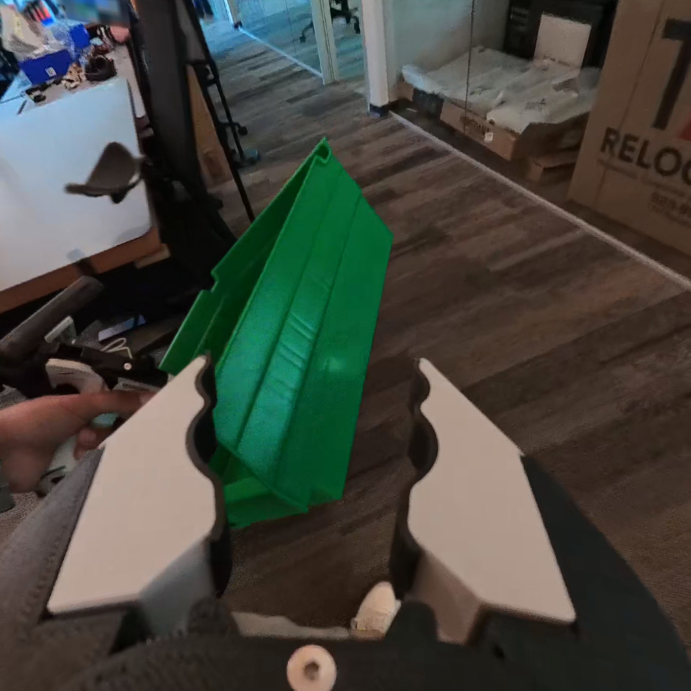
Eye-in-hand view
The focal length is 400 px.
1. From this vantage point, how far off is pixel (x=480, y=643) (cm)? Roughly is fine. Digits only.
6
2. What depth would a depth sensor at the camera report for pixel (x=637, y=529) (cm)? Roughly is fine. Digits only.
103
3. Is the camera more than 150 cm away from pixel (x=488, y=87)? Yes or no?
yes
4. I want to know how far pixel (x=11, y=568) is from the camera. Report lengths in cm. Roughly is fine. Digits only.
6
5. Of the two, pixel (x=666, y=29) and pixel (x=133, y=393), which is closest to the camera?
pixel (x=133, y=393)
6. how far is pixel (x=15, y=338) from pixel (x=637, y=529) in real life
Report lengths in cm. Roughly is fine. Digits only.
132
